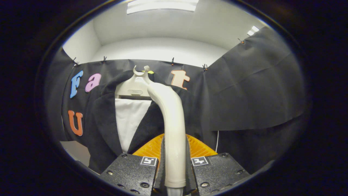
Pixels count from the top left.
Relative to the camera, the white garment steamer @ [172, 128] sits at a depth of 11.3 cm.
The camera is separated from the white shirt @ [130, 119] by 19.3 cm.
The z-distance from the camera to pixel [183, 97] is 26.5 cm.
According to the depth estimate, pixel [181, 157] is 8.1 cm from the camera.
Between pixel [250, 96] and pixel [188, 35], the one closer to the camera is pixel [250, 96].
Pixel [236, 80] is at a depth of 50.5 cm.
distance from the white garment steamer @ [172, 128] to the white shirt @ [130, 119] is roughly 13.9 cm
